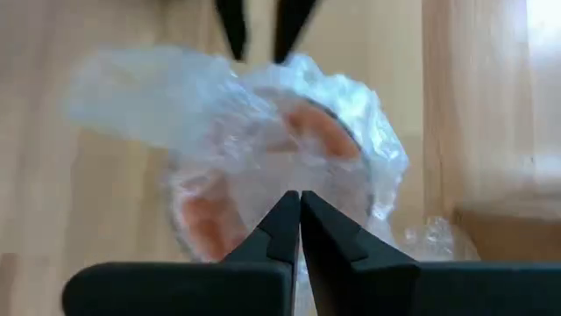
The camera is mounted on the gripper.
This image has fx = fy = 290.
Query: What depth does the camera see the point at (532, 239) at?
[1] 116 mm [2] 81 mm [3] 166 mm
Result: [3] 166 mm
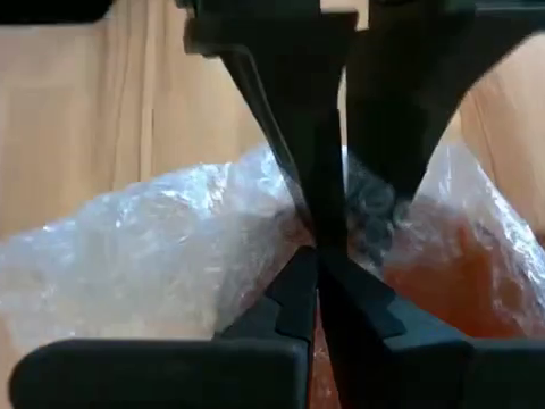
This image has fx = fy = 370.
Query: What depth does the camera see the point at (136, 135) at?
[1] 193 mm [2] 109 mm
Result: [1] 193 mm
